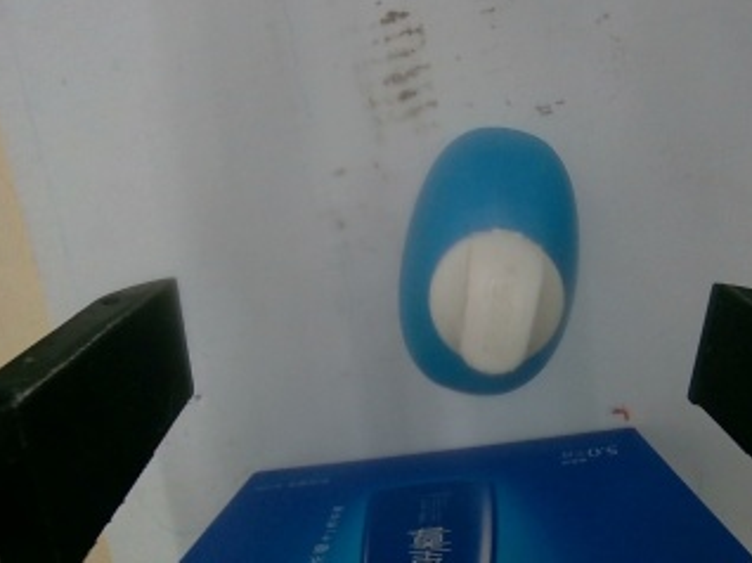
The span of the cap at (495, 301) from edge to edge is 3.4cm.
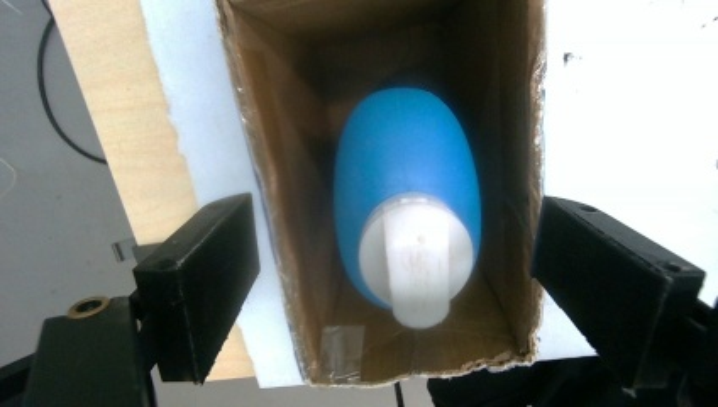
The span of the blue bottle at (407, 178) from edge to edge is 5.2cm.
